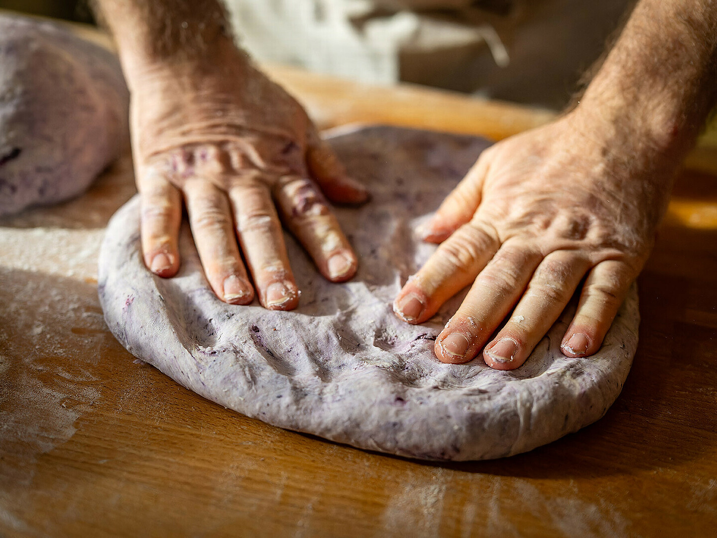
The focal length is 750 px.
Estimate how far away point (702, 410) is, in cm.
51.3
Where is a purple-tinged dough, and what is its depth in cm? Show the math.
Pixel: (361, 329)
Edge pixels: (99, 282), (624, 381)
Size in the image = √((624 - 99)² + (381 - 282)²) = 534 px
True size ≈ 36.0 cm
Depth = focal length · true size / size in the image = 750 · 36.0 / 534 = 50.6 cm
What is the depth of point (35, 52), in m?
0.689
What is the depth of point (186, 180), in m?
0.601
